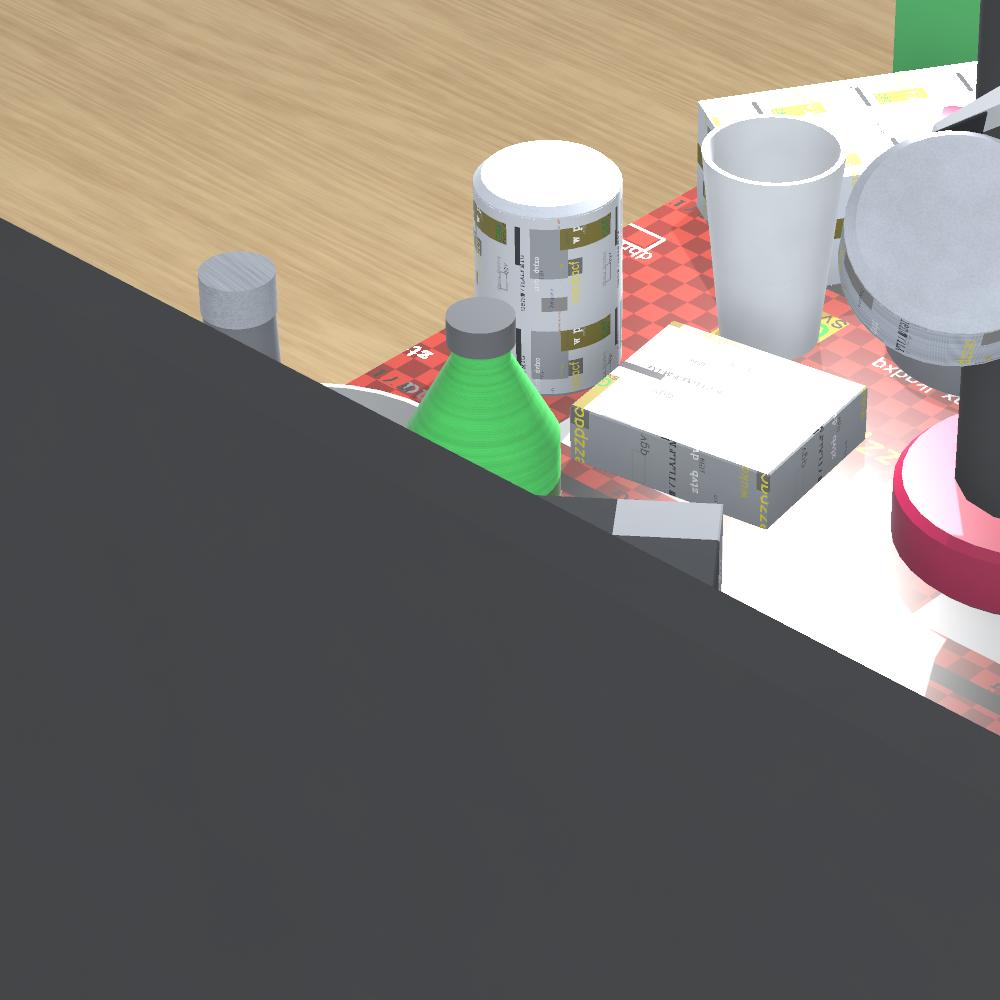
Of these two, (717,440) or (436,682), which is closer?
(436,682)

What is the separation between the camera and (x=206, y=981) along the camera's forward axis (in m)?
1.21

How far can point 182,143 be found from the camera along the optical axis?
3875 millimetres

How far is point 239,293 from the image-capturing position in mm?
1546

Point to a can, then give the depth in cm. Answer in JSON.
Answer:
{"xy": [553, 258], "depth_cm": 198.5}

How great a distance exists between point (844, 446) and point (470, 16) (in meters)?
2.16

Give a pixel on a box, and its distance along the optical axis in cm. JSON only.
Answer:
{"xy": [718, 423], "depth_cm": 195.5}

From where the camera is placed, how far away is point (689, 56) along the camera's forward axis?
13.142 feet

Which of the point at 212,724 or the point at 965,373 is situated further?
the point at 965,373

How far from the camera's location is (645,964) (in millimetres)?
1052

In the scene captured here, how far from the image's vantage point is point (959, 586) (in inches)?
73.81

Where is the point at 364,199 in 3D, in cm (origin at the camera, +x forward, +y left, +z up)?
(378.3, 12.6, 28.0)

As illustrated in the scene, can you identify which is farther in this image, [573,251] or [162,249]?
[162,249]

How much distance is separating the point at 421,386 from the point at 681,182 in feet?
5.86

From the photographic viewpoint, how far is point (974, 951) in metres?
0.96

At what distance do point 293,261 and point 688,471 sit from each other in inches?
70.08

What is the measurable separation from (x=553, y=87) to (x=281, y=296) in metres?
0.46

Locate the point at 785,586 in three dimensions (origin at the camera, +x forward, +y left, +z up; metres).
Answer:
(1.898, -0.134, -0.040)

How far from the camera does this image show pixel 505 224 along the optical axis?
1.98 metres
